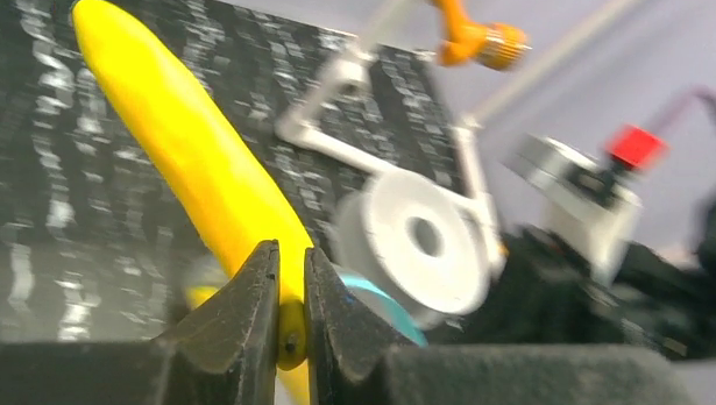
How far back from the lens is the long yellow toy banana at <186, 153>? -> 18.1 centimetres.
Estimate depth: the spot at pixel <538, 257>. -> 28.4 centimetres.
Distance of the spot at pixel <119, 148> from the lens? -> 50.5 centimetres.
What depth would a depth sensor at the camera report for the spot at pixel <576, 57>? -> 87.9 centimetres.
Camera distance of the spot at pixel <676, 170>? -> 78.6 centimetres.
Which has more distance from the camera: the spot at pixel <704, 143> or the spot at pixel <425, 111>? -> The spot at pixel <425, 111>.
